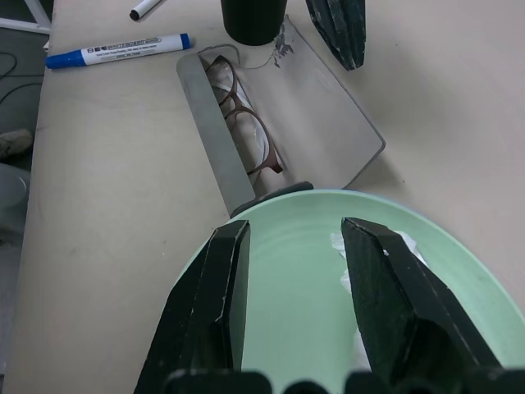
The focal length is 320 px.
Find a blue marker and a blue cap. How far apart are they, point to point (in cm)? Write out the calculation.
Blue marker: at (102, 53), depth ≈ 25.3 cm
Blue cap: at (71, 59), depth ≈ 24.9 cm
Offset across the image ≈ 2.3 cm
Depth offset = 25.3 − 24.9 = 0.4 cm
Total distance = √(offset across the image² + depth offset²) = √(2.3² + 0.4²) = 2.3 cm
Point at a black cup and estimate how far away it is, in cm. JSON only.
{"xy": [252, 20], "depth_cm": 26.2}
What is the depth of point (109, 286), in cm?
17.4
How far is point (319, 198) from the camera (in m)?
0.183
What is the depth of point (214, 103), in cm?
21.4
